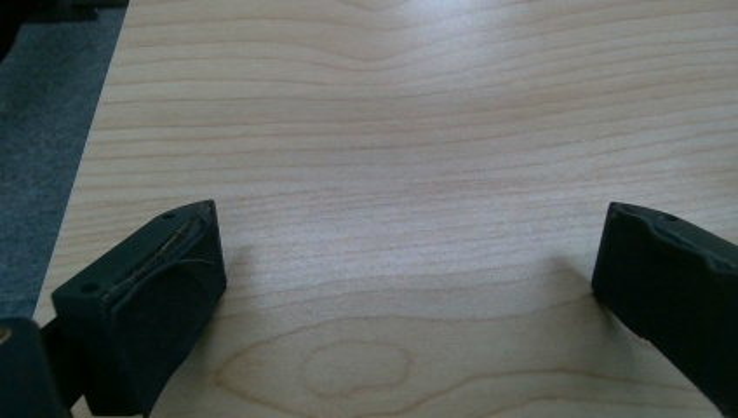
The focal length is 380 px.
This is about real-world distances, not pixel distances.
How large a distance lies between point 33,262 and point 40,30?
631 mm

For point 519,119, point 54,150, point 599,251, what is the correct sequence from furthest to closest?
point 54,150
point 519,119
point 599,251

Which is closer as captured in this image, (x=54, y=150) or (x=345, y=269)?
(x=345, y=269)

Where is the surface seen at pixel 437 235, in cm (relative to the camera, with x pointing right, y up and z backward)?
(1.8, -0.7, -10.1)

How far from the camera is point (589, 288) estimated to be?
95 mm

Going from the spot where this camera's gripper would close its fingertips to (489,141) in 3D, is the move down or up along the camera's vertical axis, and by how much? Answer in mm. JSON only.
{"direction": "up", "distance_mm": 22}

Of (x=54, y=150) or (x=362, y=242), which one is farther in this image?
(x=54, y=150)

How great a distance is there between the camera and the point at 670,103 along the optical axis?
0.388 feet

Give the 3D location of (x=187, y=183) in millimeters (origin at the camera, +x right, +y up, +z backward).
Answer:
(-52, 7, -108)

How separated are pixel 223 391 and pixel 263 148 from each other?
65mm

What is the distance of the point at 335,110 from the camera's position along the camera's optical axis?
11.8 cm

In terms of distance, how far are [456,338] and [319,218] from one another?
4.7cm

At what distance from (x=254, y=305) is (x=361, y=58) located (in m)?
0.09

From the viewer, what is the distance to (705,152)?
0.364 feet

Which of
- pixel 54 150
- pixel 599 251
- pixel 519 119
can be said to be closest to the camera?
pixel 599 251

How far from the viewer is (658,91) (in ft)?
0.40

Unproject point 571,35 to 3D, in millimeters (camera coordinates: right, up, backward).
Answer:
(71, 61, -131)

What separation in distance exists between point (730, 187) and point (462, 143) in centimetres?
7.6

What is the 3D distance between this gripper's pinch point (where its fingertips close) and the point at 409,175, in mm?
12

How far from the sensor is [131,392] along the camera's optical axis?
0.06 m

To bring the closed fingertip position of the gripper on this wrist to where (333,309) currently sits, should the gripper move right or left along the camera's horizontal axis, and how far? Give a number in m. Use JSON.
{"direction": "left", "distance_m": 0.019}

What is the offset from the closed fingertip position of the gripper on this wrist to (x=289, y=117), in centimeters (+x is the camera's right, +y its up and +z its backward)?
(-3.5, 3.0, -0.6)

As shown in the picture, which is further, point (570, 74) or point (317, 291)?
point (570, 74)

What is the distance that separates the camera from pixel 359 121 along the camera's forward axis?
0.12m

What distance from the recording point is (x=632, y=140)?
0.11 meters

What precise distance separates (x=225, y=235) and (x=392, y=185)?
4.8 cm

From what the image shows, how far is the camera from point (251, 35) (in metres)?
0.13
